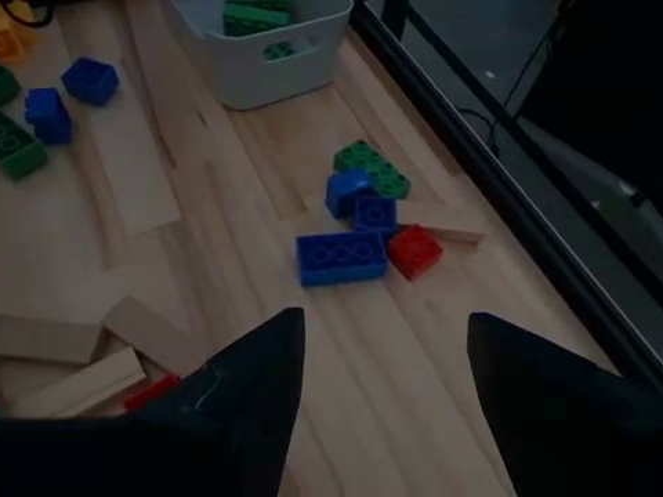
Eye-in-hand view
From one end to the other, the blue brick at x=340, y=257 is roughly 0.064 m.
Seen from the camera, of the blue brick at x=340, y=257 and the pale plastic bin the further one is the pale plastic bin.
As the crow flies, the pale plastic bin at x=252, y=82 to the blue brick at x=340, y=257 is 0.183 m.
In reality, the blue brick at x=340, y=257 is 0.037 m wide.
